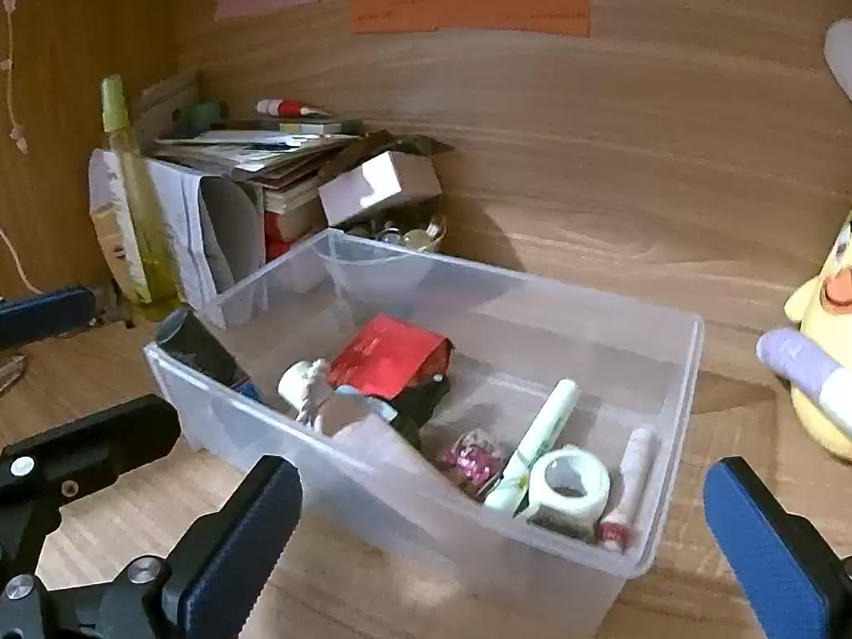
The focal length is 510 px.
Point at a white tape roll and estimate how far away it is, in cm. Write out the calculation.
Location: (570, 481)
Edge pixels: (530, 476), (607, 502)
Apparent size = sqrt((607 - 530)^2 + (502 - 476)^2) = 81 px
Real size: about 3.8 cm
Depth = focal length * real size / apparent size = 510 * 3.8 / 81 = 23.9 cm
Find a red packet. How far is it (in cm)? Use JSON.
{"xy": [392, 355], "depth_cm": 30.4}
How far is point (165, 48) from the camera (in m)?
0.423
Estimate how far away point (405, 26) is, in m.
0.356
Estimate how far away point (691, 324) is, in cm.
26.3
